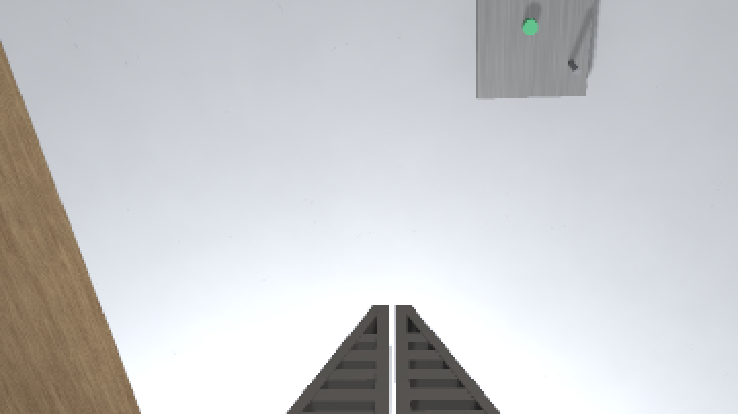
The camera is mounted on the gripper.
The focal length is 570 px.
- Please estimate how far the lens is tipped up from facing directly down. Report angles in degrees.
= 30
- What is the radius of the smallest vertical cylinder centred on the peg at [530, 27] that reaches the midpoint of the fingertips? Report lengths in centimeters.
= 7.8
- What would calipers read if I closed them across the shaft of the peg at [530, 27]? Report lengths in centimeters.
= 1.2
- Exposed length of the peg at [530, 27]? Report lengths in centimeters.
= 0.7
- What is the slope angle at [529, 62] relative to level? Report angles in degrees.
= 0
